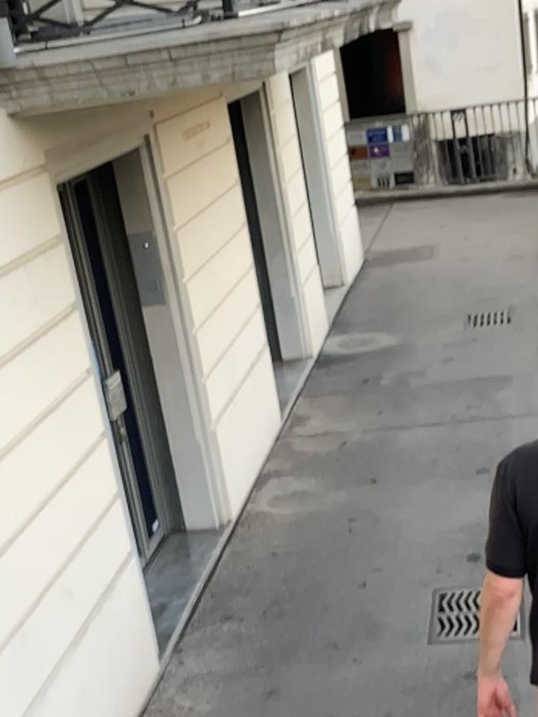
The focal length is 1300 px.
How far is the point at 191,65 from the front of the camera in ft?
15.6

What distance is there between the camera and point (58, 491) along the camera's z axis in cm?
482

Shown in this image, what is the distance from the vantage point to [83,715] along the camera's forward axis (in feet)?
15.7

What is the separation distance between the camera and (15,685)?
4283 mm

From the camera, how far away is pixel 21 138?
15.8 ft
